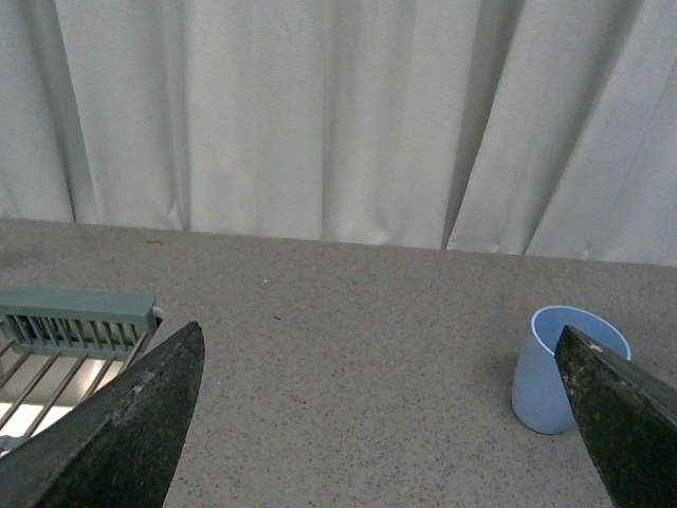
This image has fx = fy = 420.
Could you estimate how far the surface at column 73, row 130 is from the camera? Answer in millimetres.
~596 mm.
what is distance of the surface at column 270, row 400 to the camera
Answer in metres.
~0.411 m.
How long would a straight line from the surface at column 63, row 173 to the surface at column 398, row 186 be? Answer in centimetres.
~49.8 cm.
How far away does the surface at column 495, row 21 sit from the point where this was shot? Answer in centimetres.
~49.8 cm.
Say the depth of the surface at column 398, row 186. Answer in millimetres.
~601 mm.
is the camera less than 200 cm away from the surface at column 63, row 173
Yep.
